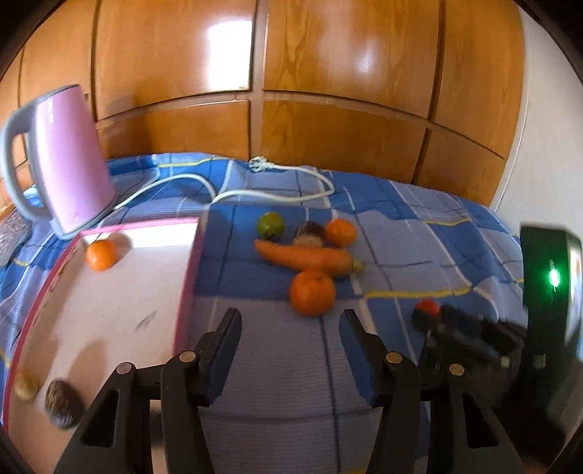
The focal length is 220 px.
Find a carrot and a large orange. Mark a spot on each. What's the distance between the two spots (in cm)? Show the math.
Carrot: at (337, 262), depth ≈ 21.5 cm
Large orange: at (312, 290), depth ≈ 17.8 cm
Gap in the image plane ≈ 3.5 cm
Depth gap = 21.5 − 17.8 = 3.7 cm
Total distance = √(gap in the image plane² + depth gap²) = √(3.5² + 3.7²) = 5.1 cm
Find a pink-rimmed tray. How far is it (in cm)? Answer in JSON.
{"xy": [110, 310], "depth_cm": 15.8}
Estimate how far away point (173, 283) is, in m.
0.193
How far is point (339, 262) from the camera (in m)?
0.215
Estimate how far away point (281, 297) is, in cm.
20.3
